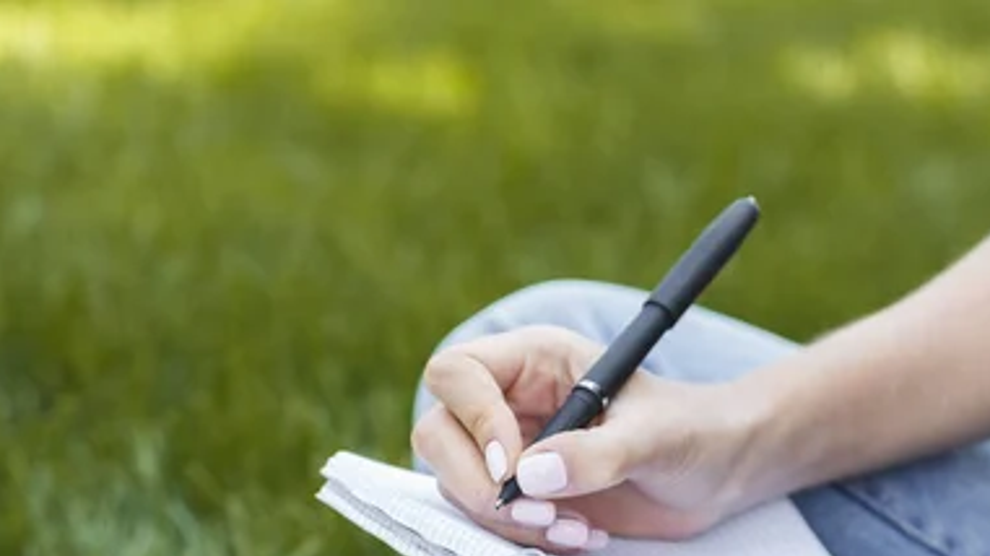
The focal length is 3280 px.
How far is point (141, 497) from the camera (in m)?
1.691
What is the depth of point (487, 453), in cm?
115.2
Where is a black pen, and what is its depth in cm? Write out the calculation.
Position in the image: (650, 326)
Edges: (497, 507), (754, 201)
Apparent size = sqrt((754 - 497)^2 + (507 - 201)^2) = 400 px
True size: about 14.7 cm
Distance from the camera = focal length * true size / apparent size = 3280 * 14.7 / 400 = 120.5 cm
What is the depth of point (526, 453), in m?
1.136
